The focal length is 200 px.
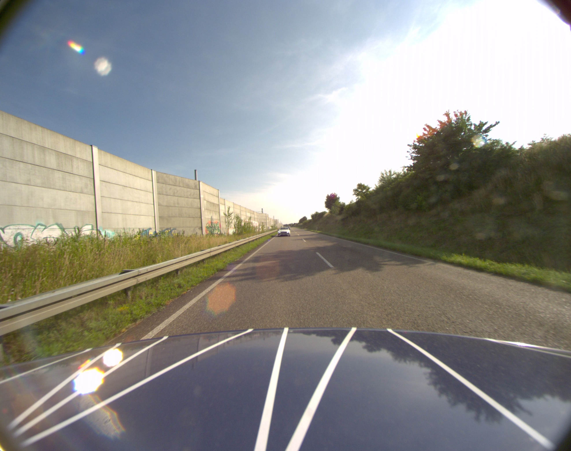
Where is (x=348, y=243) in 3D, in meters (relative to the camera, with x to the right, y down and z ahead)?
(5.11, 1.34, 16.59)

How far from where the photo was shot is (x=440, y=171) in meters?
17.2

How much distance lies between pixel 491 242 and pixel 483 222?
7.15ft

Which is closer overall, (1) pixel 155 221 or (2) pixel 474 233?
(2) pixel 474 233

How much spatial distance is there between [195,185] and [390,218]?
21229 millimetres

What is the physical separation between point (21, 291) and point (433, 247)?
16.2 meters

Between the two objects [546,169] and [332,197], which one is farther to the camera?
[332,197]

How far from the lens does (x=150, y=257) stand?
7878 mm

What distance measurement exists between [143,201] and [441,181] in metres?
24.4

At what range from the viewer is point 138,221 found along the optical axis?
1538 cm

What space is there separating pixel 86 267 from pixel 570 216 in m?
16.7

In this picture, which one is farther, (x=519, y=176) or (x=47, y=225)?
(x=519, y=176)

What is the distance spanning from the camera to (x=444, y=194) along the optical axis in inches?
601

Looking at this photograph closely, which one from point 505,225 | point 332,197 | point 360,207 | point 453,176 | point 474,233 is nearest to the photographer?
point 505,225

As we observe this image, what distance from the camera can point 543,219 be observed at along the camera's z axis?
323 inches

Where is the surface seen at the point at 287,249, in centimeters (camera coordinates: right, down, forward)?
(7, 156, 1438)

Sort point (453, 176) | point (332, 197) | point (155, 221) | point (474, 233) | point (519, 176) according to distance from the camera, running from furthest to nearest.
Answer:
1. point (332, 197)
2. point (155, 221)
3. point (453, 176)
4. point (519, 176)
5. point (474, 233)

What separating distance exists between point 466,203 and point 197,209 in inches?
905

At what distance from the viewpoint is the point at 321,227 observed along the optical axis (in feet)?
195

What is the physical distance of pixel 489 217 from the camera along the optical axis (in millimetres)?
10799

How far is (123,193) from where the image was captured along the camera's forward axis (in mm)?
14184

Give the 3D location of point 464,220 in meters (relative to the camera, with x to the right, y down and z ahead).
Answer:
(10.54, -0.40, 11.85)

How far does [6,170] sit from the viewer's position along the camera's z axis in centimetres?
849
